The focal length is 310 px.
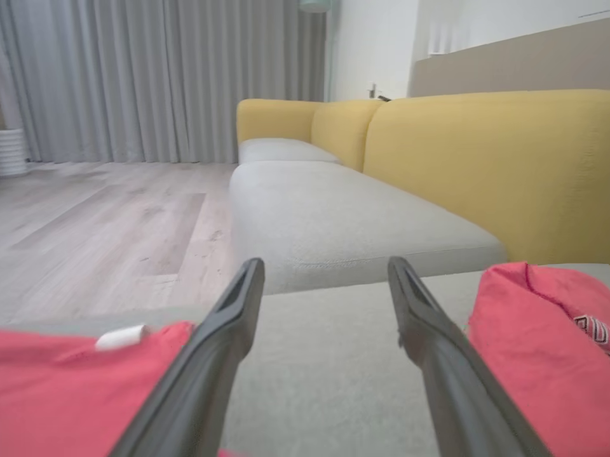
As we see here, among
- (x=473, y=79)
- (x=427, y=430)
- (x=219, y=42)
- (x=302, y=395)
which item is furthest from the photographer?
(x=219, y=42)

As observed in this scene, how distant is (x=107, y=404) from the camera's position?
0.481 feet

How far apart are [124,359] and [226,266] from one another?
3.478ft

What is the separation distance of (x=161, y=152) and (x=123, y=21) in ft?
3.840

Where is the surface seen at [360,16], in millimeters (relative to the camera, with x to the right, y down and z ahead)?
(419, -1597, 2357)

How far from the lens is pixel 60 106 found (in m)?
2.966

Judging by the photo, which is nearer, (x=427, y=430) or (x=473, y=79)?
(x=427, y=430)

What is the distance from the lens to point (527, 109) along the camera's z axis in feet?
2.307

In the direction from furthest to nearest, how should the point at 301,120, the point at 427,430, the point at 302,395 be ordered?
1. the point at 301,120
2. the point at 302,395
3. the point at 427,430

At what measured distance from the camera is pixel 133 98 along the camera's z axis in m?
3.088

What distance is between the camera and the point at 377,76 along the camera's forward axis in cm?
211.2

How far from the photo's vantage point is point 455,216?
2.614 ft

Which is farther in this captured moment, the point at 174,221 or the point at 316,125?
the point at 316,125

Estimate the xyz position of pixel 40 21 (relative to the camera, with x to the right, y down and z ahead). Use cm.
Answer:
(-227.3, -178.1, 273.4)

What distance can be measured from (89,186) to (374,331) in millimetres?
2562

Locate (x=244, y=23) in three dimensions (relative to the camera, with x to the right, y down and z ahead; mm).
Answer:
(-578, -1984, 3093)

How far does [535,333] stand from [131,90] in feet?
11.986

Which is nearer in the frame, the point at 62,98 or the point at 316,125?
the point at 316,125

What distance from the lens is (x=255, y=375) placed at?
9.76 inches

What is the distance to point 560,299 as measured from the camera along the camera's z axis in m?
0.236

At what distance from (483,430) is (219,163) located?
3.549 meters

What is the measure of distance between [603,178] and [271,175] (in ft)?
2.914

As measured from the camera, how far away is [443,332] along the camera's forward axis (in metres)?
0.079
